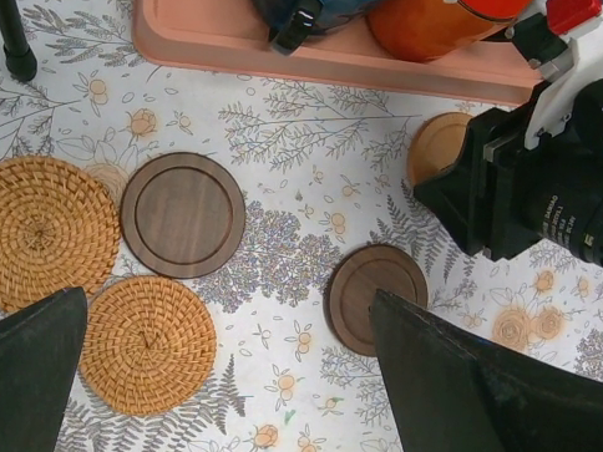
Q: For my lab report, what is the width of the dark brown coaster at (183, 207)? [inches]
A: 3.5in
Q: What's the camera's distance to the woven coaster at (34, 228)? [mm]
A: 324mm
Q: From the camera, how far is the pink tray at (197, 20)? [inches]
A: 13.3in
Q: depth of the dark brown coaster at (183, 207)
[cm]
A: 34.8cm
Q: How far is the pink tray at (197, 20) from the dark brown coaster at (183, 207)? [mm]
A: 130mm
